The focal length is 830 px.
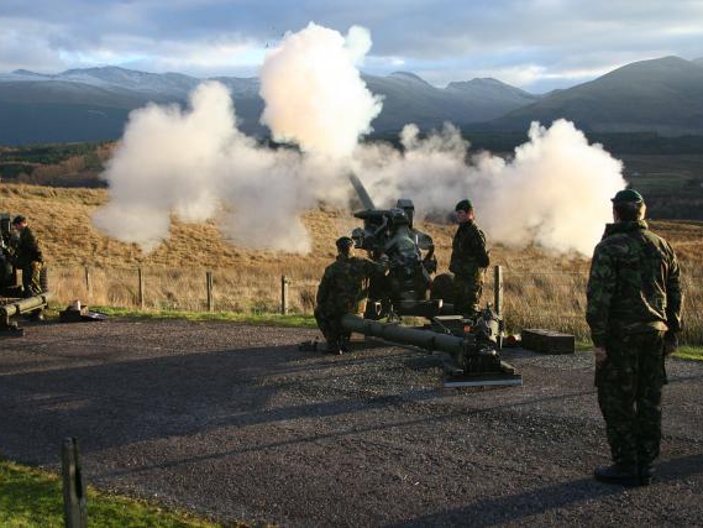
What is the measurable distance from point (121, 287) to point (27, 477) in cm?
1913

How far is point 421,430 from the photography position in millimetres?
8622

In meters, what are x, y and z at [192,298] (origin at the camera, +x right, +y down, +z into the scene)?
(-4.54, 0.98, 23.73)

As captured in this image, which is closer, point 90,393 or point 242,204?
point 90,393

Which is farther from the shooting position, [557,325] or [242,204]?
[242,204]

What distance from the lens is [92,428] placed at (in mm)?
9163

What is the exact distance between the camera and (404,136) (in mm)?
24978

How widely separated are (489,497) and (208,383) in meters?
5.40

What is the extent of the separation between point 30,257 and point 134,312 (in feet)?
8.19

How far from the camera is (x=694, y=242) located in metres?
45.3

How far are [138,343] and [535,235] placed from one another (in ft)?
45.4

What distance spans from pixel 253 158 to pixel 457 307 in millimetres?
11523

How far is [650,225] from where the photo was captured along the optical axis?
60.4 metres

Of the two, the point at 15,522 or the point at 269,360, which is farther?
the point at 269,360

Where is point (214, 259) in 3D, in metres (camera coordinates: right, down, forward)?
(-6.90, -0.25, 41.93)

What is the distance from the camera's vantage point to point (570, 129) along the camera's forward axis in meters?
23.0

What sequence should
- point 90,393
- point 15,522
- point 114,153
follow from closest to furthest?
1. point 15,522
2. point 90,393
3. point 114,153

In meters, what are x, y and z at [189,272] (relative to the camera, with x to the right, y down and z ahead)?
(-6.66, 0.36, 34.33)

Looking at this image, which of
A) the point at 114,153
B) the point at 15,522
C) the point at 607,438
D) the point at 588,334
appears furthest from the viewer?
the point at 114,153

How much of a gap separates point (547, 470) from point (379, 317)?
7.16m

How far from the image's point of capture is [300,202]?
74.6ft

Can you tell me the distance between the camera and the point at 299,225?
2522cm

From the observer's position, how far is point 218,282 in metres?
30.8
